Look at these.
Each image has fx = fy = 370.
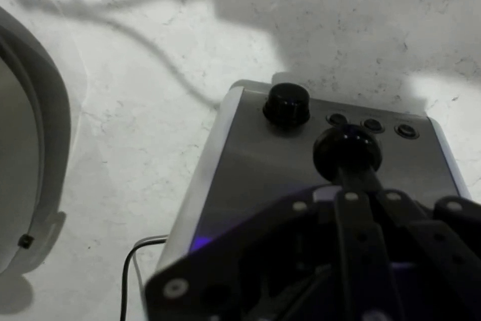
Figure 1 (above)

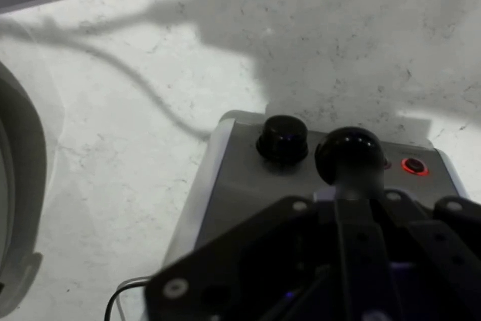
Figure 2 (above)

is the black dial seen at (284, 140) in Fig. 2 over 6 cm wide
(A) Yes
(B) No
(B) No
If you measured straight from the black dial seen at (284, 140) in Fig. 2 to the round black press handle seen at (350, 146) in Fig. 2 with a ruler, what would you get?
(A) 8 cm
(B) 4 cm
(B) 4 cm
